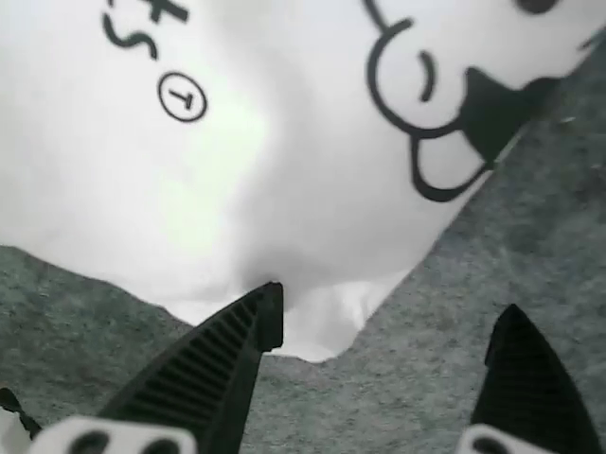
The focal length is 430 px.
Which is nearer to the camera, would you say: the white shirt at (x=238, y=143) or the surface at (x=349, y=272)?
The white shirt at (x=238, y=143)
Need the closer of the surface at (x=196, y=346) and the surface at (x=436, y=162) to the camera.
The surface at (x=196, y=346)
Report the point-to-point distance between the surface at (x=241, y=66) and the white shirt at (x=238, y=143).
2.2 centimetres
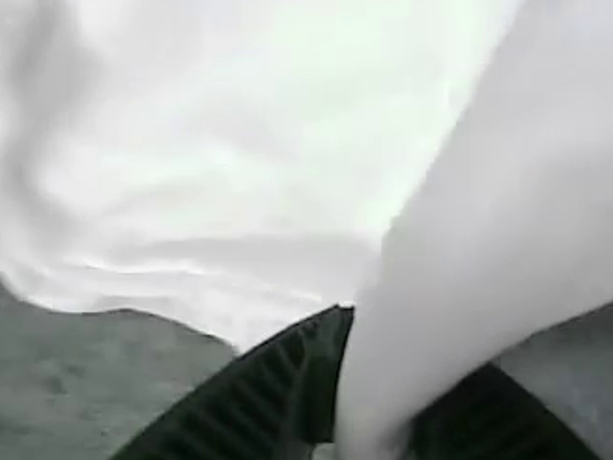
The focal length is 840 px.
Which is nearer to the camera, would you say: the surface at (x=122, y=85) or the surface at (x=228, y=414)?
The surface at (x=228, y=414)
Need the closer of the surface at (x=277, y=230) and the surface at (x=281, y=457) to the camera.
The surface at (x=281, y=457)
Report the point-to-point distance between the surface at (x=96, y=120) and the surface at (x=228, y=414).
9.9 centimetres
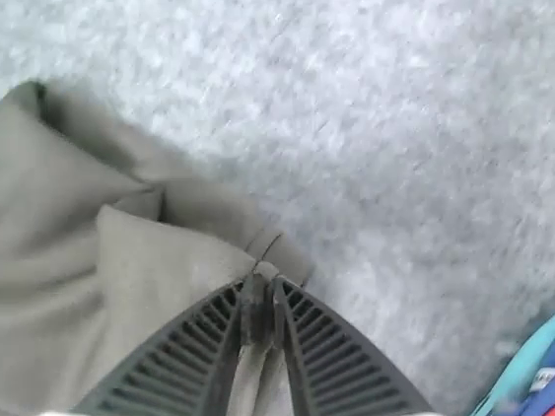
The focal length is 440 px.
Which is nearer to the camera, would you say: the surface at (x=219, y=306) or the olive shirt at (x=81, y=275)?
The surface at (x=219, y=306)
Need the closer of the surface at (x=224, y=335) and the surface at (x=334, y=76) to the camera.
The surface at (x=224, y=335)
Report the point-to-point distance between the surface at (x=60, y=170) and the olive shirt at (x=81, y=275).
3.7 centimetres
